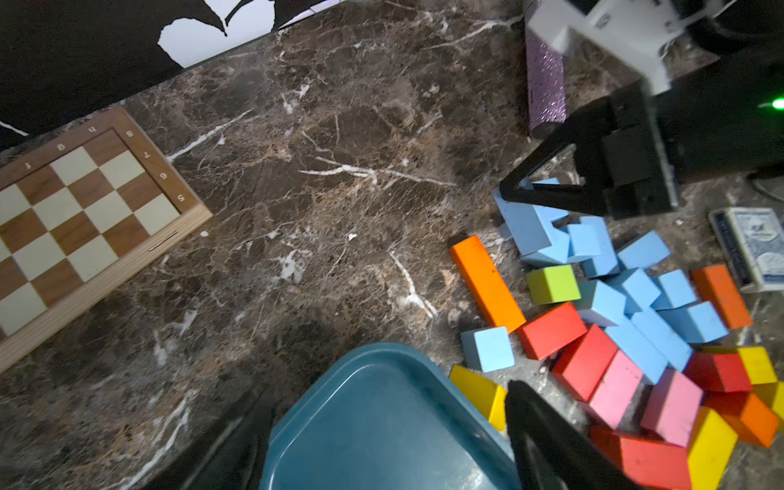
The chessboard at (99, 205) and the dark teal oval plastic tray at (382, 427) differ in distance from the gripper's fingertips, and the farther object is the chessboard.
Comparing the orange bar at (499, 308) with the blue cube at (486, 342), the object farther away from the gripper's fingertips is the orange bar.
